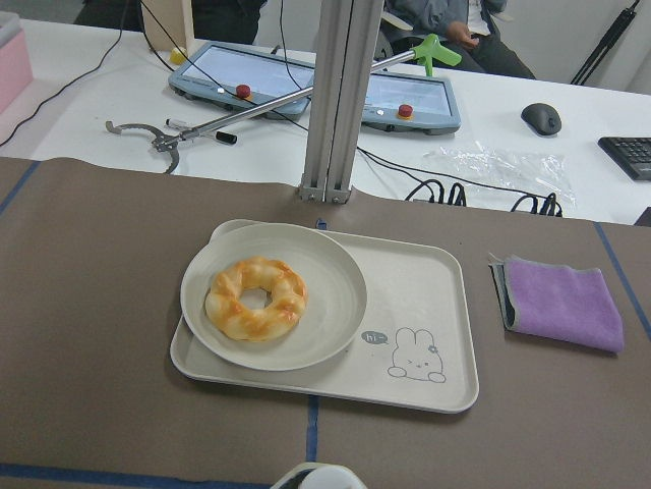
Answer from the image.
The actual distance between the keyboard at pixel 629,155 and the metal frame post at pixel 337,102 is close to 29 in.
From the image, the width of the mouse at pixel 540,118 is estimated at 3 in.
